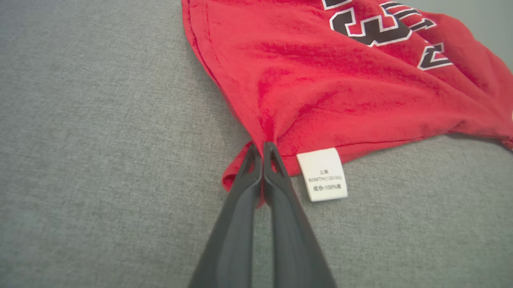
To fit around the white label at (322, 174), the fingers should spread 0.9 in.
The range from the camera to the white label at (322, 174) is 4.5 in.
